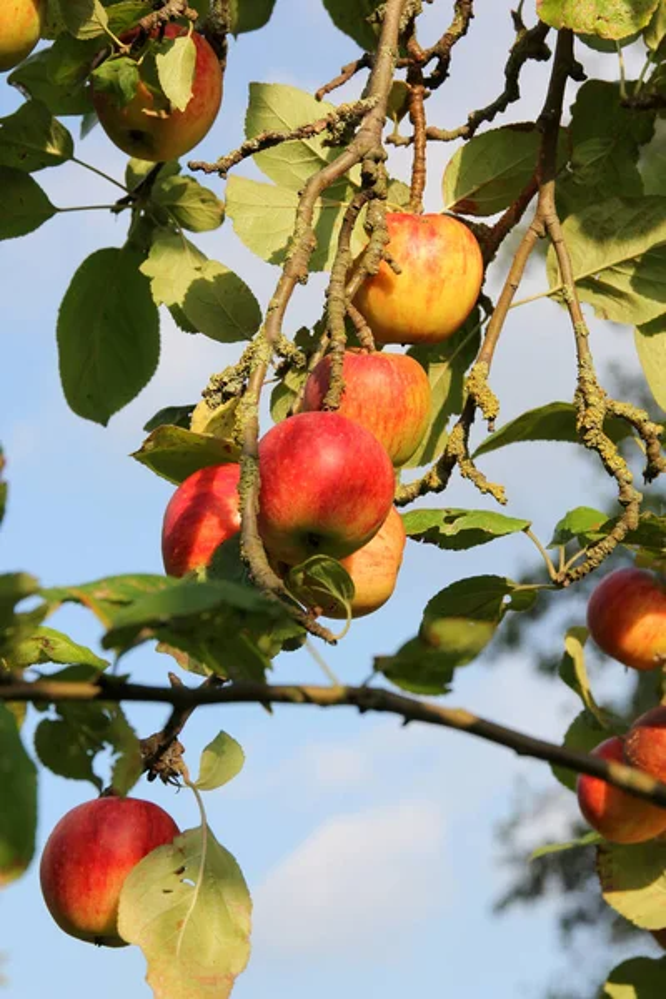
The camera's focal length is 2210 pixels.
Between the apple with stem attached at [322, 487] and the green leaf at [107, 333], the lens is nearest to the apple with stem attached.
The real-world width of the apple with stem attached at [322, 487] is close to 6.8 cm.
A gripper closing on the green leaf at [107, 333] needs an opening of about 6.3 cm.
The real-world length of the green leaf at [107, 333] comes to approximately 10.7 cm.
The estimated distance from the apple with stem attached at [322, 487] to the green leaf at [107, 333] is 43.3 cm.
